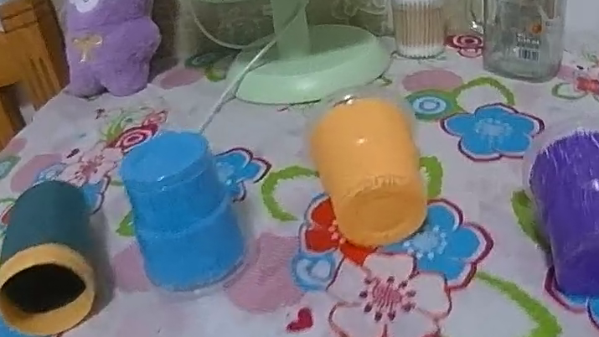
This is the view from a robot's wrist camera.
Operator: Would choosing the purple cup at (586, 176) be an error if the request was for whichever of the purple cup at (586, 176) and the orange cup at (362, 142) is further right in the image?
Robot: no
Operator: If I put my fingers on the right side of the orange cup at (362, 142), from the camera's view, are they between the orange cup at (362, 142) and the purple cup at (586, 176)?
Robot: yes
